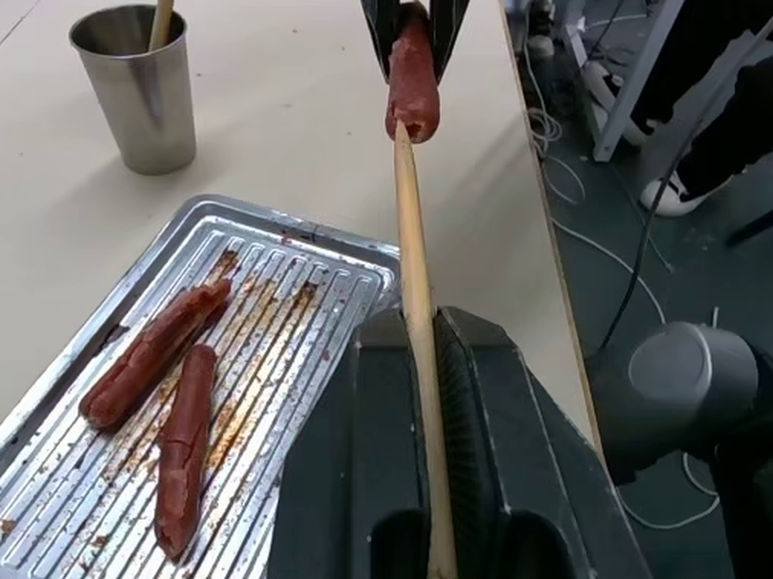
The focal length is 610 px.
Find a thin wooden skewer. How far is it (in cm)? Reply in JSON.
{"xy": [413, 266], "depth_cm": 11.1}
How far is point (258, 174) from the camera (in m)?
0.380
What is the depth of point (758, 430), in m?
0.386
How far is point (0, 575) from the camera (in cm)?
21.8
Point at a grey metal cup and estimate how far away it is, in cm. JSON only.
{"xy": [136, 90], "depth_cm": 33.9}
